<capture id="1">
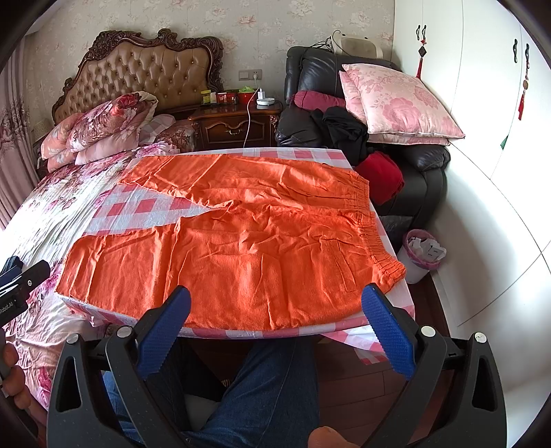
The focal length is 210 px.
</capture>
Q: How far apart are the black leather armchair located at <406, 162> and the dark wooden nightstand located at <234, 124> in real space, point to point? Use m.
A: 1.022 meters
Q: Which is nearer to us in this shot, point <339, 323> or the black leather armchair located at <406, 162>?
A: point <339, 323>
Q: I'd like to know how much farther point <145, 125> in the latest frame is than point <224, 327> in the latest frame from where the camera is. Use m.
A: 0.890 meters
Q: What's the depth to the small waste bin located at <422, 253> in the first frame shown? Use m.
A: 0.858 meters
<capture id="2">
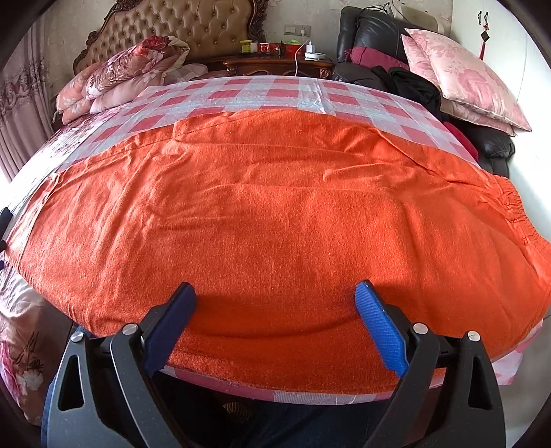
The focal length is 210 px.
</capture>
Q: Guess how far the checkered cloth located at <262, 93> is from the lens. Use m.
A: 0.341 meters
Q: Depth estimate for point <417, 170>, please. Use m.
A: 0.168 meters
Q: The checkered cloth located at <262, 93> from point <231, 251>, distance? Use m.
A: 0.341 meters
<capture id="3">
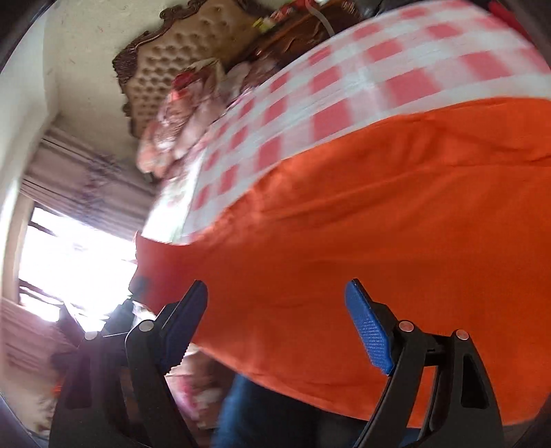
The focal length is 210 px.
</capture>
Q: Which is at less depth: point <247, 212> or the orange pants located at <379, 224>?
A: the orange pants located at <379, 224>
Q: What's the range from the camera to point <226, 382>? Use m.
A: 0.500 meters
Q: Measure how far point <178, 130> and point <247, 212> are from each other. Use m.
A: 1.261 meters
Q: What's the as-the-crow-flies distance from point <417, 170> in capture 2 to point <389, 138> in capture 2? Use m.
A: 0.047 meters
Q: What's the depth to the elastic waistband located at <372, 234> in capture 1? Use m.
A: 0.419 meters
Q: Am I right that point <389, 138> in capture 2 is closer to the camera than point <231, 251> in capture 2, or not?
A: no
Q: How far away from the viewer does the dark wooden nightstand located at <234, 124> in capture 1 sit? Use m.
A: 1.188 meters
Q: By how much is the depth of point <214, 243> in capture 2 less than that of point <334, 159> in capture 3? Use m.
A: 0.044 meters
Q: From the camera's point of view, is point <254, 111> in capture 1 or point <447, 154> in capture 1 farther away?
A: point <254, 111> in capture 1
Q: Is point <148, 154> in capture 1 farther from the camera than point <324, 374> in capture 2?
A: yes
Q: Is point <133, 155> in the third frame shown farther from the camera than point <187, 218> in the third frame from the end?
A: yes
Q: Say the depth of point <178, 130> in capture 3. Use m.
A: 1.183 meters
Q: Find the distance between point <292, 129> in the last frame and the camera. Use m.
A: 0.290 meters
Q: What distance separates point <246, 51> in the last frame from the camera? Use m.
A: 1.082 meters
